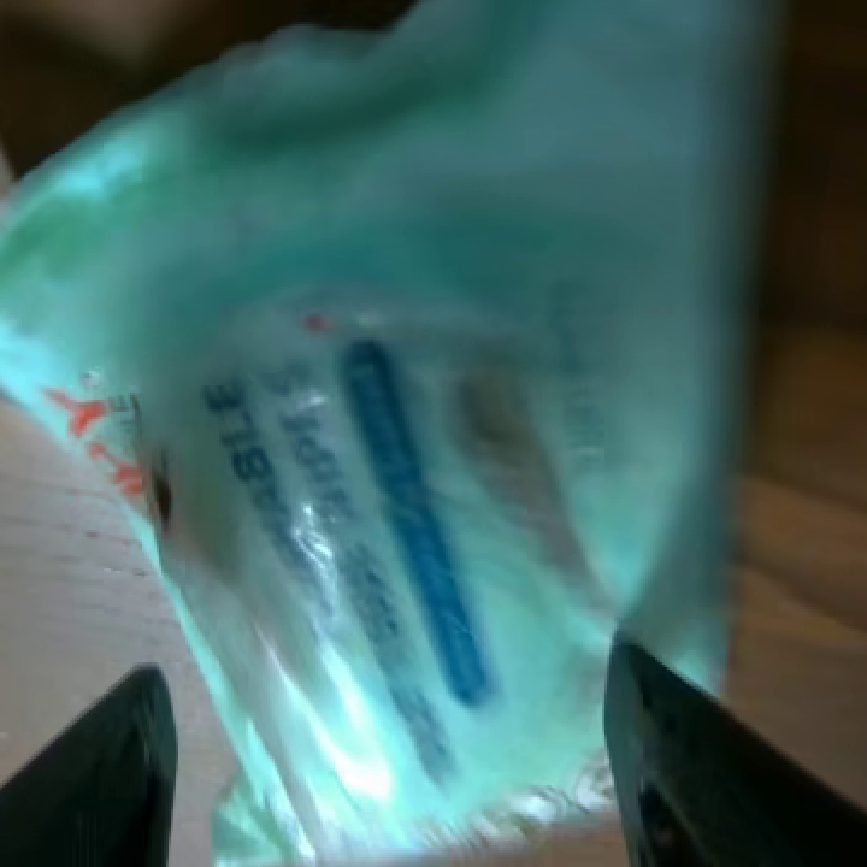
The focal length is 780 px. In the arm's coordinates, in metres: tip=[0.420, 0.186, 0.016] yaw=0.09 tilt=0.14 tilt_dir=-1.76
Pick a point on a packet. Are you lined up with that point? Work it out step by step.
Packet: at (398, 413)
Where the gripper would land: (367, 668)
Gap right in the image ~ 0.003 m
Gap up in the image ~ 0.034 m
Image right, in the arm's axes = (cos(yaw), sin(yaw)) = (cos(0.09), sin(0.09)) = (0.996, 0.090)
Image up, in the arm's axes = (-sin(yaw), cos(yaw)) = (-0.090, 0.996)
Move = gap right * image right + gap up * image up = 0.003 * (0.996, 0.090) + 0.034 * (-0.090, 0.996) = (0.000, 0.034) m
Goal = tip + move = (0.420, 0.186) + (0.000, 0.034) = (0.420, 0.220) m
Distance to move = sqrt(0.000**2 + 0.034**2) = 0.034 m
Lined up (within 0.02 m)? 0.034 >= 0.02, so no
